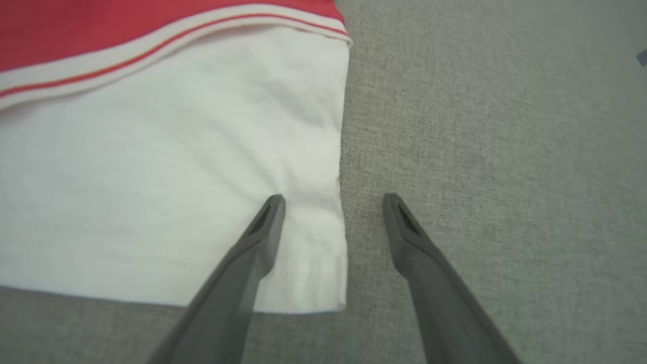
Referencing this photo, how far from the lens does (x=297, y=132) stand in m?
0.104

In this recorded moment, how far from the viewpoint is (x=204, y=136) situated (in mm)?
97

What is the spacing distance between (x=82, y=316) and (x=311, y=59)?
0.125m

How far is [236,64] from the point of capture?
104 millimetres

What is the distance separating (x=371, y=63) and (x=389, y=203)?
0.078 metres

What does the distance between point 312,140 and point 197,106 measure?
48mm

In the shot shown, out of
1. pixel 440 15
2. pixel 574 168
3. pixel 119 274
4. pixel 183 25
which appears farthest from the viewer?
pixel 440 15

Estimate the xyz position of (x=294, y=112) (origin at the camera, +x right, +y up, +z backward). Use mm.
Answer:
(-12, 29, -105)

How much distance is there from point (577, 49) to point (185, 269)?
0.983 feet

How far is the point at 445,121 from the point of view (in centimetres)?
12.3

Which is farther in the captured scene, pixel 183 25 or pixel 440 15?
pixel 440 15

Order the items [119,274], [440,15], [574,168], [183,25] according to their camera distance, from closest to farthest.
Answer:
[119,274], [183,25], [574,168], [440,15]

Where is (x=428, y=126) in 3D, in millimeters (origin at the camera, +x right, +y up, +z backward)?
(51, 26, -120)

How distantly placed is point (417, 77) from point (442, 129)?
33 mm

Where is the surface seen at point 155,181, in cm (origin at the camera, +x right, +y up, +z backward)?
(-6.0, 0.0, -8.9)

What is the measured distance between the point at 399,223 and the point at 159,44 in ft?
0.389

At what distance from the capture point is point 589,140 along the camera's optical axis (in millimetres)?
141

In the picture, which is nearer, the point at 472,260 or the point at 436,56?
the point at 472,260

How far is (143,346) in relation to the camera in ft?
0.251

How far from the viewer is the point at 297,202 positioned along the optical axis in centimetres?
9.7

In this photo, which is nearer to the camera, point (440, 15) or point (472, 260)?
point (472, 260)

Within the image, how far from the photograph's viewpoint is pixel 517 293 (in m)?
0.098

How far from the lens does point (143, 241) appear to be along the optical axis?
8.4 centimetres
